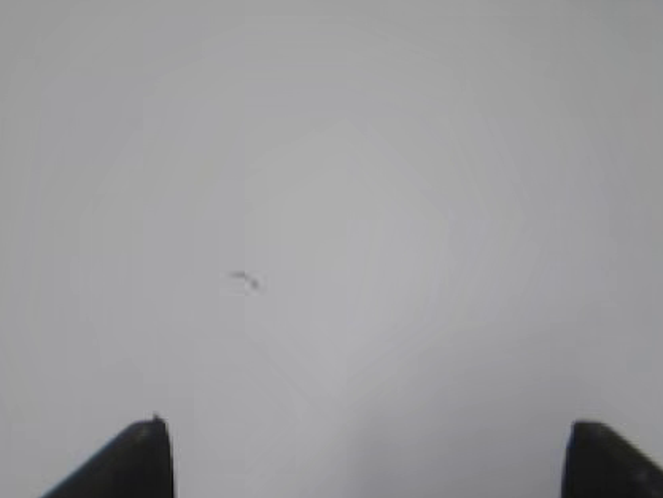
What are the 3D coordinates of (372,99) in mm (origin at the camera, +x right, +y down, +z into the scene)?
(17, -61, 320)

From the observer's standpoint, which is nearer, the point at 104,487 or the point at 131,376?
the point at 104,487

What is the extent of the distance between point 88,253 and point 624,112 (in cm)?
22.1

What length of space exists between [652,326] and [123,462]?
230 millimetres

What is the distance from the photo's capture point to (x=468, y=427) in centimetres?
28.4

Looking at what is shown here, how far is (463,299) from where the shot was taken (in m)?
0.295

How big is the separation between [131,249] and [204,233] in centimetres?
3.1

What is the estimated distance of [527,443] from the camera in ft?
0.916

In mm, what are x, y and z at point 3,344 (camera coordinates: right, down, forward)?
(-132, 39, 320)

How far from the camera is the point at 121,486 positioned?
0.319ft

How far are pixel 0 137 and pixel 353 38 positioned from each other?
15.7 cm

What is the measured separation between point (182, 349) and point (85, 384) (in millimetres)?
41

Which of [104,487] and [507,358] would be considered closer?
[104,487]

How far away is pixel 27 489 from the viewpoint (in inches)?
12.07

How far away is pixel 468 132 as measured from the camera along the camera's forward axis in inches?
12.20

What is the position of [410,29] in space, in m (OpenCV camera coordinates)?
(0.033, -0.090, 0.324)

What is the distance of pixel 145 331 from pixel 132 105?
97 millimetres

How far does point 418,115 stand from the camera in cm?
31.5

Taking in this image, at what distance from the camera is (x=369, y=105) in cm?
31.9

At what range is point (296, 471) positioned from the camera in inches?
11.42

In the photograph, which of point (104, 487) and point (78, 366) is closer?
point (104, 487)
